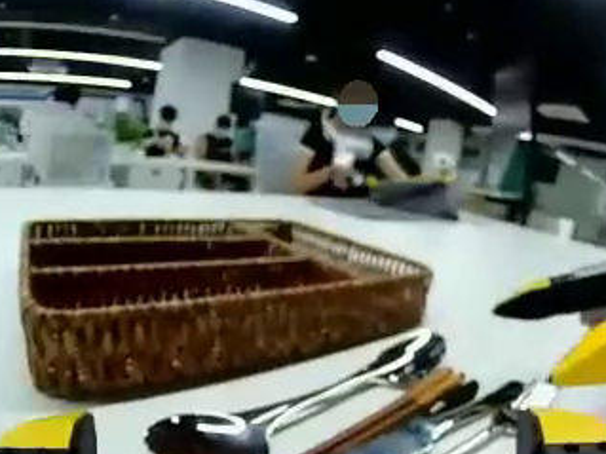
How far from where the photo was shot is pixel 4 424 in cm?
13.7

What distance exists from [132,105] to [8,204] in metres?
3.540

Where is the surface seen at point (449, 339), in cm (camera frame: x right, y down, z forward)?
(13.1, 9.8, 33.4)

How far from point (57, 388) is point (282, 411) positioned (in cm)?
12.5

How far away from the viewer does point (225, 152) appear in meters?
3.114

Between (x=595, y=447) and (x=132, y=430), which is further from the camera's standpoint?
(x=132, y=430)

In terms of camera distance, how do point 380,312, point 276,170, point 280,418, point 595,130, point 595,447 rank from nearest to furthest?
point 595,447
point 280,418
point 380,312
point 276,170
point 595,130

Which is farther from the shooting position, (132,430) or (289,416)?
(289,416)

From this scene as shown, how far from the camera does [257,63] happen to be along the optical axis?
12.737 feet

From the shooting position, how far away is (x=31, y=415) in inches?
5.97

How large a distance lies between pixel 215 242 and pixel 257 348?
176mm

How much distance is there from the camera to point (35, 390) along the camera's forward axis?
172mm

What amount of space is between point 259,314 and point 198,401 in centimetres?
6.7

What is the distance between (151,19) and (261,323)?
4065 mm

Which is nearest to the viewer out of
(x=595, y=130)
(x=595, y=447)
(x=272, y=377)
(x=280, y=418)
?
(x=595, y=447)

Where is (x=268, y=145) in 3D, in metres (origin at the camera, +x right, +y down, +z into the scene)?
(-0.164, -0.399, 1.941)

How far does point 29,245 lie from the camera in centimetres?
28.3

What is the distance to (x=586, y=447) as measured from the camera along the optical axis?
0.232 ft

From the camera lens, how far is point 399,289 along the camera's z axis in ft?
1.095

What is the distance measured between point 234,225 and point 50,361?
1.073ft

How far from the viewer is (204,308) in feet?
0.723

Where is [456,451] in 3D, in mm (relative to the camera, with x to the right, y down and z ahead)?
(82, 115, 176)

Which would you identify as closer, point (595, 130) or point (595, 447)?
point (595, 447)
